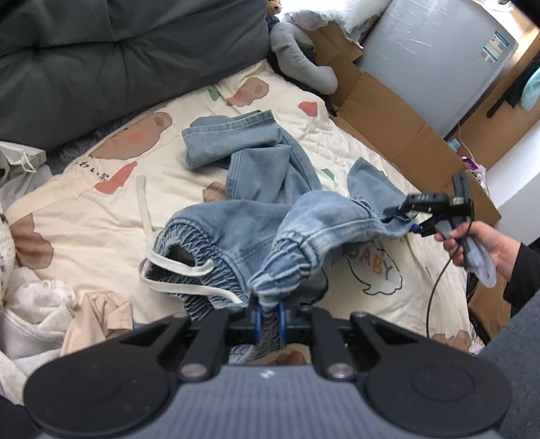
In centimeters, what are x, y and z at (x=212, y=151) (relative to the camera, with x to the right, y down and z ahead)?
(-10.0, -15.7, 41.7)

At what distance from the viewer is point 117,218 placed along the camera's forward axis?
0.33 m

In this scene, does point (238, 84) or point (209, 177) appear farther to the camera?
point (238, 84)

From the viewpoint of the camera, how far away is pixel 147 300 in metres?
0.30

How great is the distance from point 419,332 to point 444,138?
699 millimetres

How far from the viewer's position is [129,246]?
1.067 feet

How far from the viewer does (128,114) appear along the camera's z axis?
17.51 inches

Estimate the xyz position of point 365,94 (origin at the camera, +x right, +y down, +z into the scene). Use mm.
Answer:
(347, -524, 744)

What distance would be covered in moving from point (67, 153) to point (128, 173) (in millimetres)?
155

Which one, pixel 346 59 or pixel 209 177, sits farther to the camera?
pixel 346 59

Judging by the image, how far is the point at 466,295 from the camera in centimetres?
57.4

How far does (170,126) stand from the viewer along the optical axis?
47.0 cm

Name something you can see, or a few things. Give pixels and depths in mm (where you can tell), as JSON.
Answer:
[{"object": "cream patterned bedsheet", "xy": [101, 203], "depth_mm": 332}, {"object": "dark grey cushion", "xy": [117, 43]}, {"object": "grey neck pillow", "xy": [300, 63], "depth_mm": 599}, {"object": "grey appliance", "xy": [438, 58], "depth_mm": 519}]

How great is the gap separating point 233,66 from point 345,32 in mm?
416

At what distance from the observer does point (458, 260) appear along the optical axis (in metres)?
0.38

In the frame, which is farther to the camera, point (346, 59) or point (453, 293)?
point (346, 59)

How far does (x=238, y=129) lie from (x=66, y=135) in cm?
34.8

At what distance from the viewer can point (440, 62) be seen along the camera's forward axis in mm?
525
